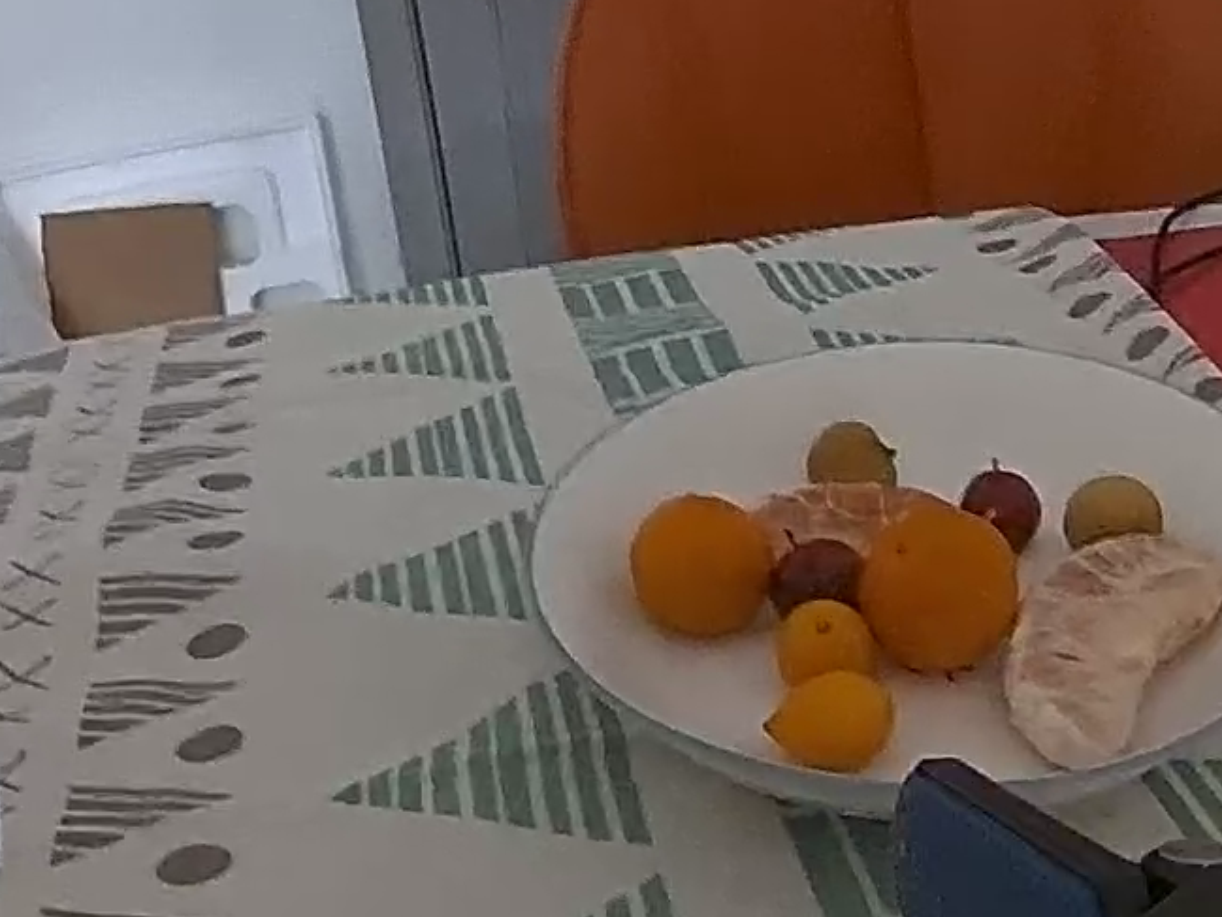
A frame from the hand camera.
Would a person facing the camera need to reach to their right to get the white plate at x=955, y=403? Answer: no
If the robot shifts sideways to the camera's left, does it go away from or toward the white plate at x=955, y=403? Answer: away from
